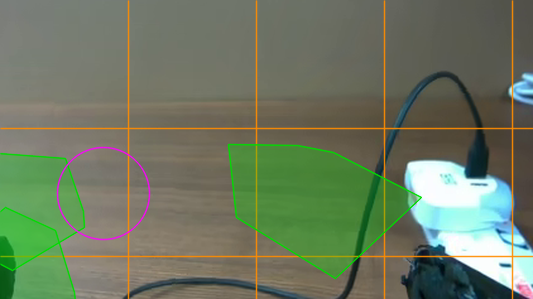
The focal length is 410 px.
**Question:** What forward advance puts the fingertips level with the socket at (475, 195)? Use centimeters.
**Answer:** 18.6 cm

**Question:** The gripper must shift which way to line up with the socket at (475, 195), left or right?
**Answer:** right

